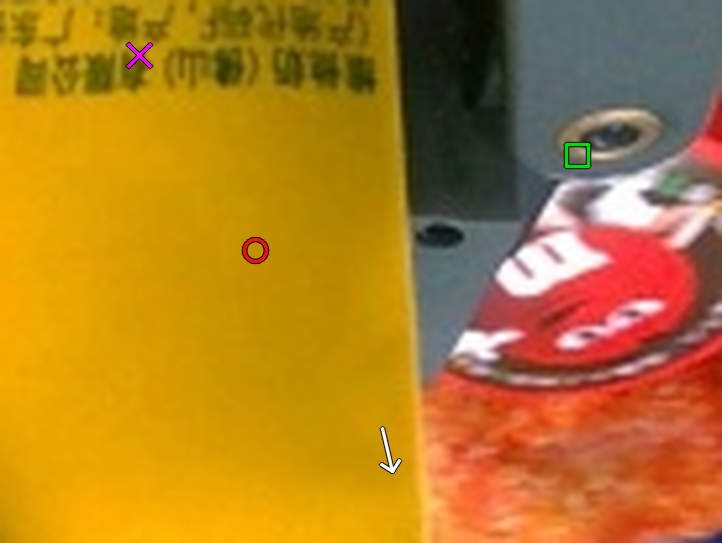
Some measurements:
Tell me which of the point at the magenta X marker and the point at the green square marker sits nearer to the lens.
point at the magenta X marker
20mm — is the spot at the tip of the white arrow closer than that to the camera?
No
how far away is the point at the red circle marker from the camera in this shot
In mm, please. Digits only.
57
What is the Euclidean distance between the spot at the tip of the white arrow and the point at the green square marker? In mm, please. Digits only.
37
